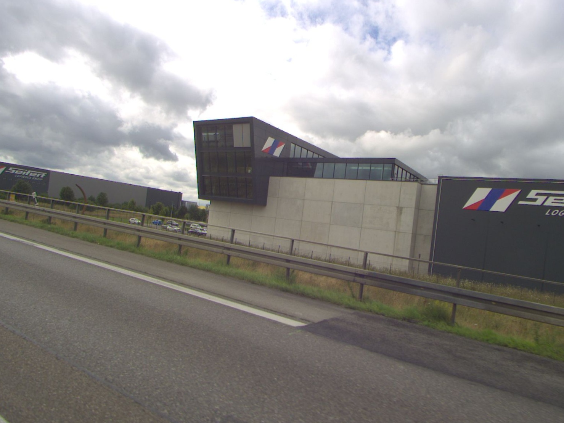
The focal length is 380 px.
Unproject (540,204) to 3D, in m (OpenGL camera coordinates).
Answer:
(35.44, 0.99, -49.75)

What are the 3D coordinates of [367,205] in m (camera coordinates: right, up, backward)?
(14.89, 1.11, -64.79)

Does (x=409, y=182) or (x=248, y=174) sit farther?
(x=248, y=174)

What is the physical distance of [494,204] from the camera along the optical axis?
53063 millimetres

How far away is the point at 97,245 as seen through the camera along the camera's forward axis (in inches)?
484

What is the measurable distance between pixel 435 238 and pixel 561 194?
17.4 metres

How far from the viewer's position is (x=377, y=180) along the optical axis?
210ft

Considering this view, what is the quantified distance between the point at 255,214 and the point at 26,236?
221 feet

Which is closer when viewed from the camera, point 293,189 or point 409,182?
point 409,182

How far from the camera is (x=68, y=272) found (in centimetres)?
739

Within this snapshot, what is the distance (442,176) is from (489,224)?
31.8ft

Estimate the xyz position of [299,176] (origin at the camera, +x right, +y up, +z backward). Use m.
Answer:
(3.59, 6.51, -73.51)

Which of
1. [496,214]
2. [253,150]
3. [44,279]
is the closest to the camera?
[44,279]

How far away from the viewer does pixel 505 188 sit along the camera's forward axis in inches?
2064

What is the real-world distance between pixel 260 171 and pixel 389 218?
27444 mm

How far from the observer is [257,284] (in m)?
9.17

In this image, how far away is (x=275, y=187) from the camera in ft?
252

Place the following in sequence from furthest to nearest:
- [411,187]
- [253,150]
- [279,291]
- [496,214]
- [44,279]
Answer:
[253,150] → [411,187] → [496,214] → [279,291] → [44,279]

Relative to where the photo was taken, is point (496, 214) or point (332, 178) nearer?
point (496, 214)

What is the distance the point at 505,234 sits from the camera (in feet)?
170

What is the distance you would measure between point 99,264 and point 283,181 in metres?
67.5

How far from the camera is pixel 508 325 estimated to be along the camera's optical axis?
70.9 feet

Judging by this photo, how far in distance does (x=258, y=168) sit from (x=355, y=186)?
1975 centimetres
